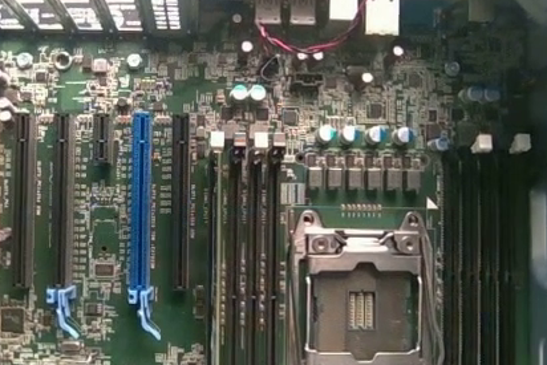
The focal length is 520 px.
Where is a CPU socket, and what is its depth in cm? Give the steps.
Position in the image: (360, 307)
Opposite edges: (287, 308), (434, 310)
Span in the image = √((434 - 287)² + (310 - 308)²) = 147 px
Physical span ≈ 7.9 cm
Depth = focal length · physical span / span in the image = 520 · 7.9 / 147 = 27.9 cm
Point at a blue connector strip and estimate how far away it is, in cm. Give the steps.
Position in the image: (140, 293)
Opposite edges: (136, 113), (144, 329)
Span in the image = √((144 - 136)² + (329 - 113)²) = 216 px
Physical span ≈ 11.0 cm
Depth = focal length · physical span / span in the image = 520 · 11.0 / 216 = 26.5 cm
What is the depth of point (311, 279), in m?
0.276
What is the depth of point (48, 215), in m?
0.279
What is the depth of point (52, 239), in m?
0.274
